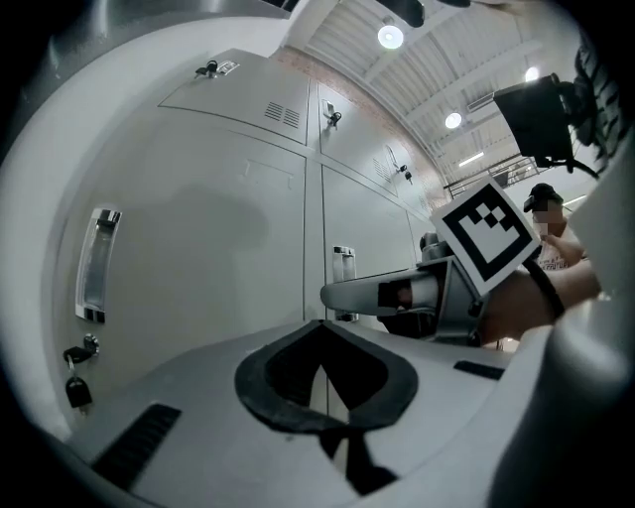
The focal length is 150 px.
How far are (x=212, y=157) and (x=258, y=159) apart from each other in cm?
5.8

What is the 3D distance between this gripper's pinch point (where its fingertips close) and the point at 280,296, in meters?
0.065

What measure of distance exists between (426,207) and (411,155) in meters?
2.665

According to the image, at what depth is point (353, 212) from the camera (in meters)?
0.250

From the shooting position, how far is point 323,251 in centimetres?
19.7

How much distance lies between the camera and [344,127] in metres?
0.325

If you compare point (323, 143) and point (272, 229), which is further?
point (323, 143)

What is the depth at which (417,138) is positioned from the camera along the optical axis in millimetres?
3321

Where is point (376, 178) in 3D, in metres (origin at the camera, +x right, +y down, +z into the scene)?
(0.142, -0.183, 0.334)

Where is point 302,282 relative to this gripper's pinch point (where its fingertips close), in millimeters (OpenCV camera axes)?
(-27, -19, 60)

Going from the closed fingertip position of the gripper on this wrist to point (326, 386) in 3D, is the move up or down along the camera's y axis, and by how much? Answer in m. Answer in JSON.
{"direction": "down", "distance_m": 0.115}

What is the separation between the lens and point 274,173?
18.1 cm

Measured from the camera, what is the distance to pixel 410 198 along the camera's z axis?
0.434 m

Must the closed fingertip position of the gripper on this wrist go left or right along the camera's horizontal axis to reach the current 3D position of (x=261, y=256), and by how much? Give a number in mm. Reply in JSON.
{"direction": "left", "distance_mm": 68}

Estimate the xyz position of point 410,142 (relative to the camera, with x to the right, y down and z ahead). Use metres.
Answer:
(2.075, -2.503, 2.633)

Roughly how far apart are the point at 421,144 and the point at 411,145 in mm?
1766

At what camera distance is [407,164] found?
542 millimetres

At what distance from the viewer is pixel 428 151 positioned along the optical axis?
12.135 ft

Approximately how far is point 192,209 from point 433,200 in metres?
3.118

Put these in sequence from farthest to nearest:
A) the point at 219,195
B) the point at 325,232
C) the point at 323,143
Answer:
the point at 323,143
the point at 325,232
the point at 219,195

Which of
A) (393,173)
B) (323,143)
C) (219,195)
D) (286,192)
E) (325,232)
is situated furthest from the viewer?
(393,173)

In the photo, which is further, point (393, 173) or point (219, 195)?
point (393, 173)

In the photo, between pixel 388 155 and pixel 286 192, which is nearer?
pixel 286 192

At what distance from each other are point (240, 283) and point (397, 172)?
1.782ft

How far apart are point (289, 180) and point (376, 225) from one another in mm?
183

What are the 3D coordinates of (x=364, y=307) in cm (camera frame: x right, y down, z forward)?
(4.0, 4.8, 12.3)

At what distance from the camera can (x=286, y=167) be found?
0.194 metres
